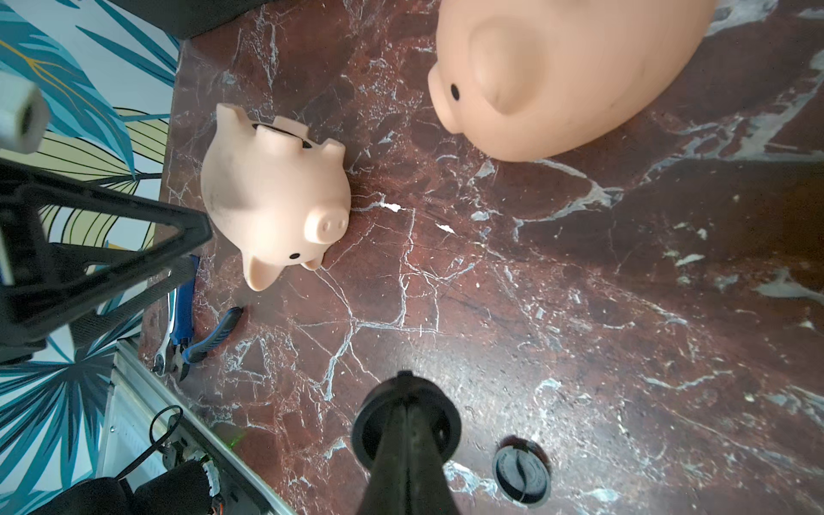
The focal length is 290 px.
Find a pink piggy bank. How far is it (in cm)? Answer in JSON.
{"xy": [273, 179], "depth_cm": 19.4}
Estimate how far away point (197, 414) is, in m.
0.384
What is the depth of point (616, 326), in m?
0.175
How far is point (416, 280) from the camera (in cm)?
23.8
